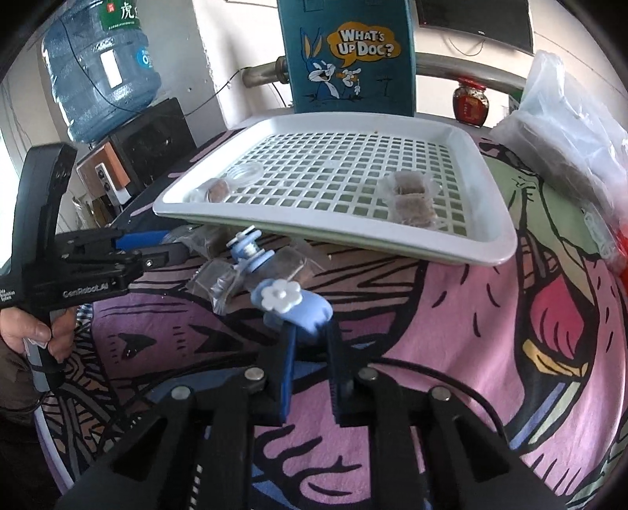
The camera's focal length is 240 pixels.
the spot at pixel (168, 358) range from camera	13.1 centimetres
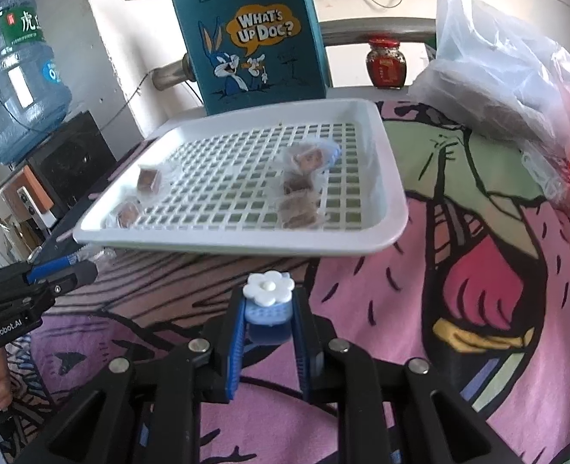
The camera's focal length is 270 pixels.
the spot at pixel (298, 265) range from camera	18.1 centimetres
